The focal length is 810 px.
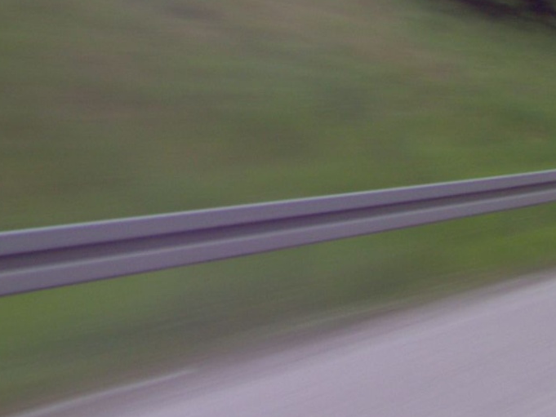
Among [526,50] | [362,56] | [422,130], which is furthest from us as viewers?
[526,50]

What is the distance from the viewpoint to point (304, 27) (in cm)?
1632

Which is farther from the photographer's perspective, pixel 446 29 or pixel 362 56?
pixel 446 29

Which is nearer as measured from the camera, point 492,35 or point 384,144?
point 384,144

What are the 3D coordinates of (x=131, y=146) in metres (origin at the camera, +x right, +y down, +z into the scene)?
(-1.70, -0.68, 9.32)

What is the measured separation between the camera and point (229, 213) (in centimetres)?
848

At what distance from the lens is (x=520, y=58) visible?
21397 mm

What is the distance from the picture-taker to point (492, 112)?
52.9 ft

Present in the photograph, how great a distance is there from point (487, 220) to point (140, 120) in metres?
4.54

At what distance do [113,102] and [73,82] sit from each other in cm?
58

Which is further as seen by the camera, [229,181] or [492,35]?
[492,35]

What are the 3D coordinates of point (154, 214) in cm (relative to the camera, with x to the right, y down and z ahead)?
(-127, 6, 833)

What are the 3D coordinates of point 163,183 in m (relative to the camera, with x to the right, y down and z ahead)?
(-1.27, -0.26, 8.98)

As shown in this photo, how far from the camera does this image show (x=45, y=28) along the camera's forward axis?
10610 millimetres

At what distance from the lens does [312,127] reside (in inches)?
468

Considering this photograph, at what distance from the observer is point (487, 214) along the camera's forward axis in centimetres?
819

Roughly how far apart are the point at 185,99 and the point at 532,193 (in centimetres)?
481

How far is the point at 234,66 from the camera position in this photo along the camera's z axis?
496 inches

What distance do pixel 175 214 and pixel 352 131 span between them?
4.57m

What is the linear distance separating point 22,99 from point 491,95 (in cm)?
1044

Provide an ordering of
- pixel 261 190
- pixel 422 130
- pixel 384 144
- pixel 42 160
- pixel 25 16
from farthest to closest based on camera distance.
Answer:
1. pixel 422 130
2. pixel 384 144
3. pixel 25 16
4. pixel 261 190
5. pixel 42 160

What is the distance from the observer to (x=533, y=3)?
26.1 meters

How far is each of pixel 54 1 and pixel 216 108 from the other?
3241 mm
